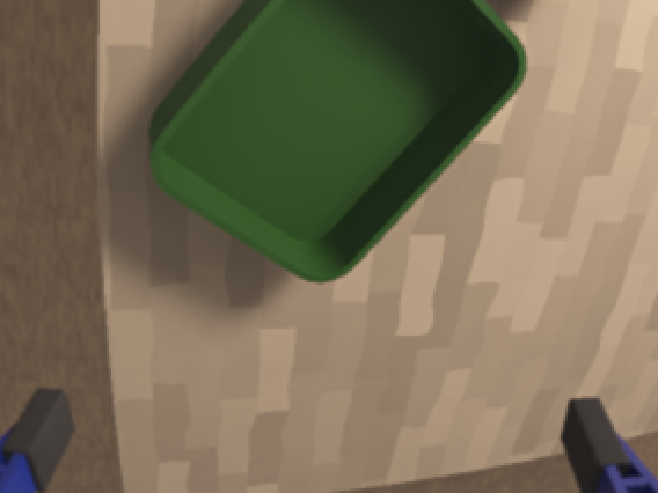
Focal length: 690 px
distance from camera to the bin at x=334, y=93?
a. 23.5 cm b. 87.3 cm c. 45.3 cm
Answer: c. 45.3 cm
Of the surface at x=654, y=204 and the surface at x=251, y=255, which sits deeper in the scene?
a. the surface at x=654, y=204 b. the surface at x=251, y=255
Answer: a. the surface at x=654, y=204
Does the surface at x=279, y=357 lie farther from the camera than the surface at x=302, y=142?
a. Yes b. No
Answer: a. Yes
Straight-line distance, the surface at x=279, y=357 to the bin at x=334, y=93?
a. 41.9 cm b. 22.6 cm
Answer: b. 22.6 cm
How far does the camera sit from the surface at x=652, y=387?
a. 151.5 cm b. 311.5 cm c. 73.7 cm
Answer: c. 73.7 cm
How far off is the surface at x=337, y=128 from the surface at x=302, y=142?
a. 1.3 cm b. 0.7 cm c. 4.9 cm d. 2.6 cm
Answer: d. 2.6 cm
Say the depth of the surface at x=337, y=128.
a. 46.6 cm b. 10.4 cm c. 22.0 cm
Answer: a. 46.6 cm
